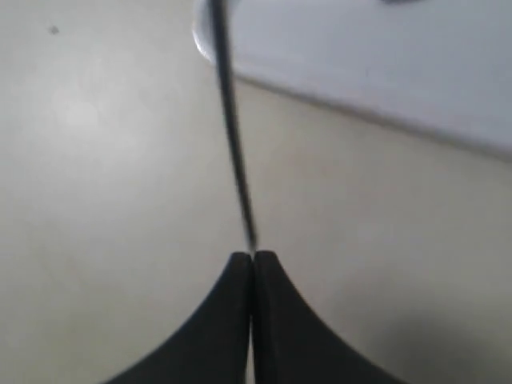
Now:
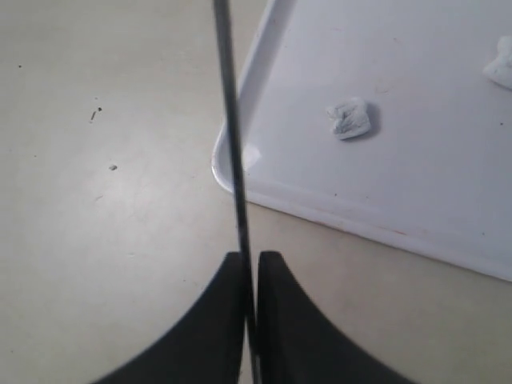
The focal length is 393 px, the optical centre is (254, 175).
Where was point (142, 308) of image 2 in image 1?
[72, 173]
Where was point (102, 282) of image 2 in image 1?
[14, 137]
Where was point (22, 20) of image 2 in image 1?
out of view
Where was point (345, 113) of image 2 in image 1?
out of view
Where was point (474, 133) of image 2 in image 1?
out of view
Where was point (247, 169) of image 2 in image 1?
out of view
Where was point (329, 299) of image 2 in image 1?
[345, 170]
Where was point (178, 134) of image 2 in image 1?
out of view
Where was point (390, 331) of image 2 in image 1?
[432, 215]
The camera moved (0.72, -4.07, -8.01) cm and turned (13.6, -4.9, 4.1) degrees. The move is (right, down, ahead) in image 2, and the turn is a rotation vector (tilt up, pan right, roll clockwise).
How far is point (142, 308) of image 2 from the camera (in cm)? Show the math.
Match in image 1: (72, 173)
Lens distortion: small
Without the rotation = (72, 173) rotated by (-13.6, 4.9, -4.1) degrees = (110, 278)
Shift in x = 110 - 142 = -32 px
Pixels from centre = 110 - 254 = -144 px
Depth = (focal length × move right - pixels from centre × move ahead) / shift = (393 × 0.72 - (-144) × (-8.01)) / (-32) = (282.96 - 1153.44) / (-32) = -870.48 / (-32) = 27.2 cm
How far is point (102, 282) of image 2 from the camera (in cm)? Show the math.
Match in image 1: (14, 137)
Lens distortion: small
Without the rotation = (14, 137) rotated by (-13.6, 4.9, -4.1) degrees = (57, 246)
Shift in x = 57 - 102 = -45 px
Pixels from centre = 57 - 254 = -197 px
Depth = (focal length × move right - pixels from centre × move ahead) / shift = (393 × 0.72 - (-197) × (-8.01)) / (-45) = (282.96 - 1577.97) / (-45) = -1295.01 / (-45) = 28.8 cm
